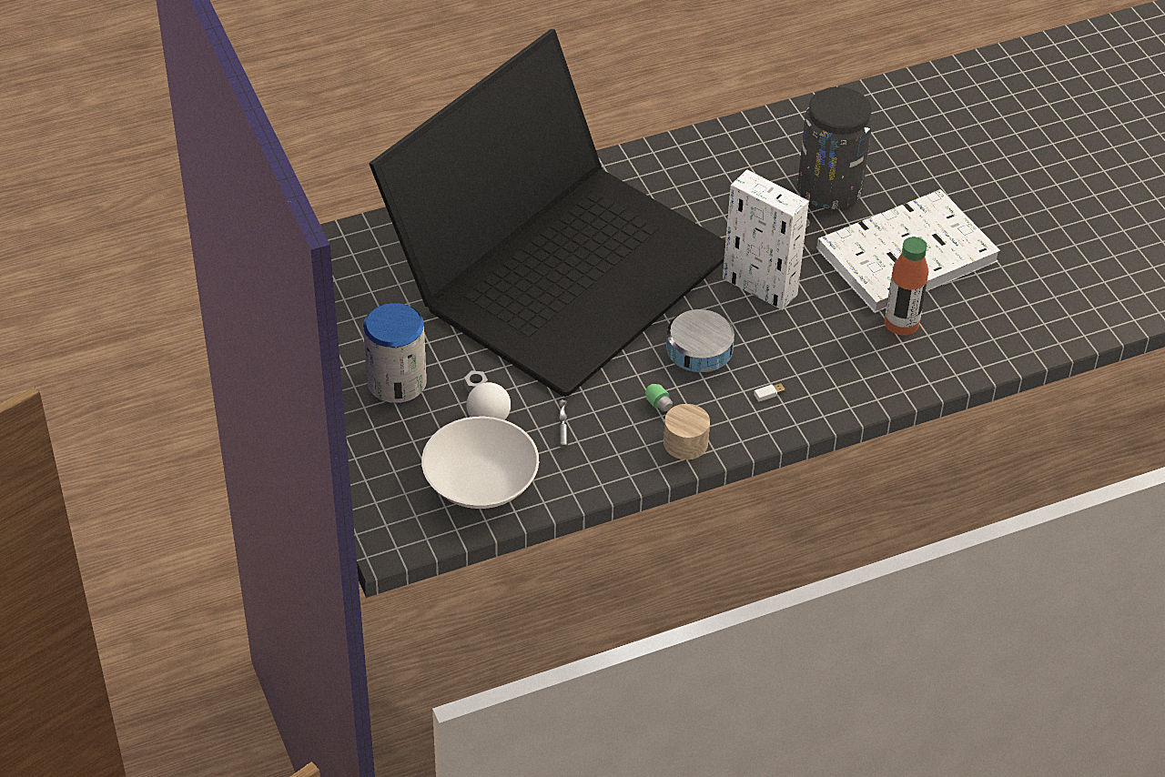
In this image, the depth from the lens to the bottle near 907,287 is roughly 2.99 m.
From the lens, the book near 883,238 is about 3.14 m away.
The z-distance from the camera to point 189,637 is 3.84 m.
